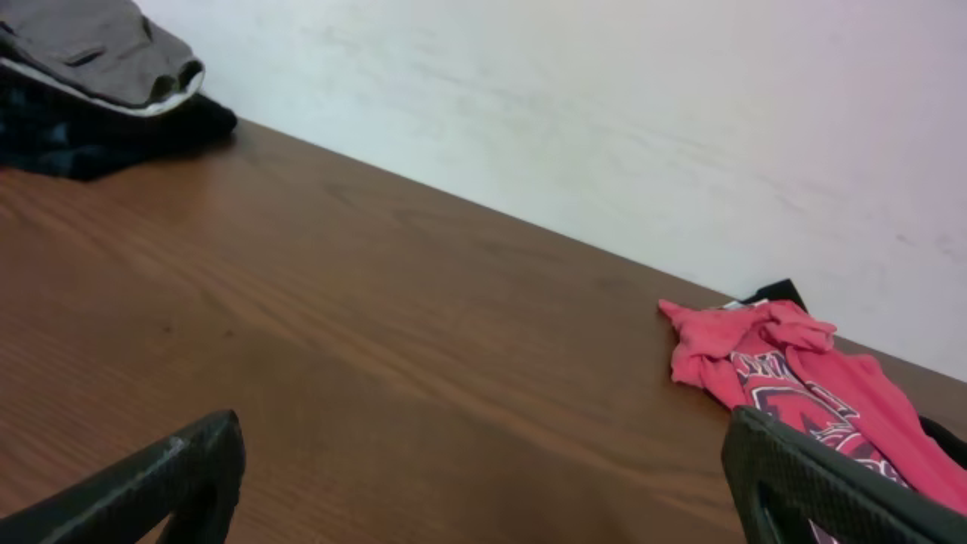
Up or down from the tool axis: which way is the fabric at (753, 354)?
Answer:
Down.
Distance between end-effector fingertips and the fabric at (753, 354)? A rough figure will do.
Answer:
444 millimeters.
